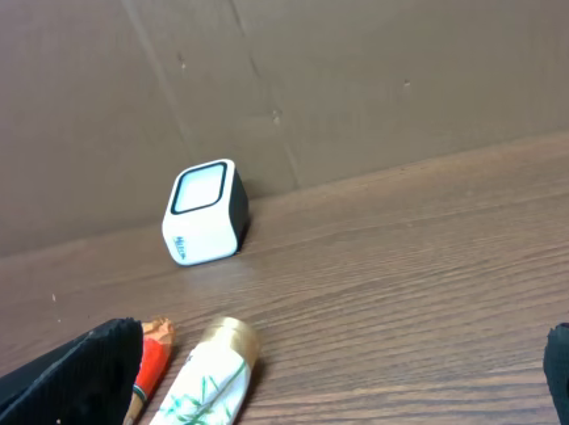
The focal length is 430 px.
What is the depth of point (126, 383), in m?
0.090
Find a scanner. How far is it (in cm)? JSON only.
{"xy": [206, 213], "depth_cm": 51.7}
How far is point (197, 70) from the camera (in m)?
0.602
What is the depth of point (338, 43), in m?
0.571
